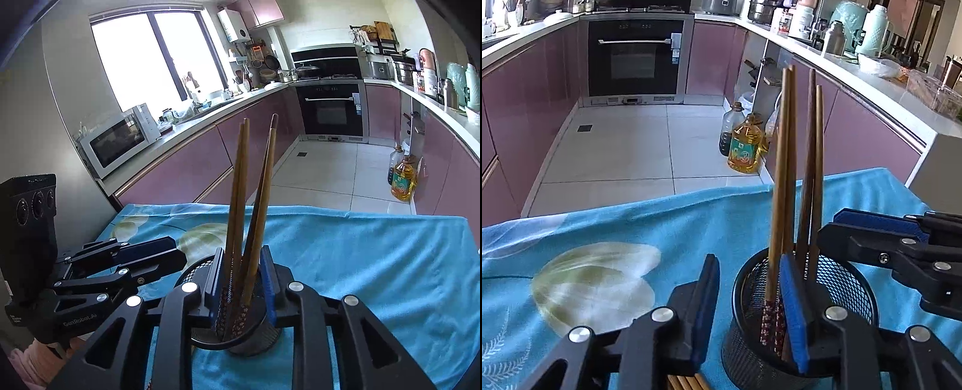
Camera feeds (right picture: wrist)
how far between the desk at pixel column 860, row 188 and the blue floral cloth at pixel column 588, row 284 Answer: 39.7 cm
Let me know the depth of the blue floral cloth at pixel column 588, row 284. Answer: 23.2 cm
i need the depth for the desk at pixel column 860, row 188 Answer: 40.5 cm
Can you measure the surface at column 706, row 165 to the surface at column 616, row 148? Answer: 60.4 cm
